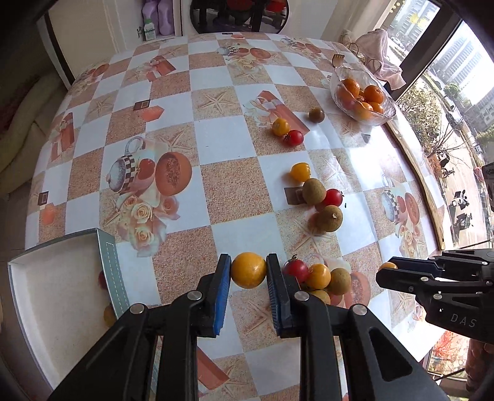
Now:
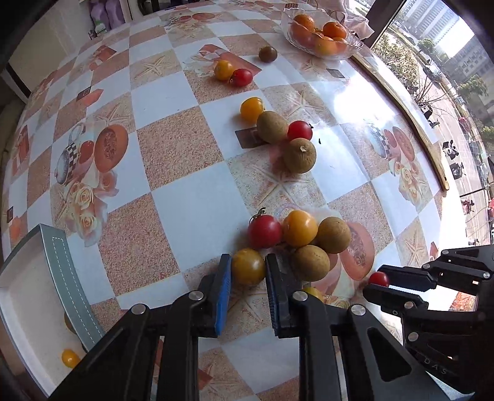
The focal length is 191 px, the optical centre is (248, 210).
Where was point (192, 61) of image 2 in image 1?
[251, 107]
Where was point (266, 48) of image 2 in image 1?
[316, 110]
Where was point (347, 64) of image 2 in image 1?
[379, 128]
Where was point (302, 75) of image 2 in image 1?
[341, 140]
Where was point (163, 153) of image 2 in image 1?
[224, 194]
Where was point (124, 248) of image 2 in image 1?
[179, 266]
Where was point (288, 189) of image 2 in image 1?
[316, 241]
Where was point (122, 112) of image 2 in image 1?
[186, 142]
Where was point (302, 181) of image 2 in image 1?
[327, 236]
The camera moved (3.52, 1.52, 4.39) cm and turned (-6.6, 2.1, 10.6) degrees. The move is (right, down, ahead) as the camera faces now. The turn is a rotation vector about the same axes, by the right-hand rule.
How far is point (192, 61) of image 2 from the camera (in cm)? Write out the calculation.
Same point in image 1: (251, 107)
Lens distortion: too large to triangulate
Estimated depth ≈ 16.7 cm
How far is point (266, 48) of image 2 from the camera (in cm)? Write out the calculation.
Same point in image 1: (316, 110)
Lens distortion: too large to triangulate
Estimated depth ≈ 16.1 cm
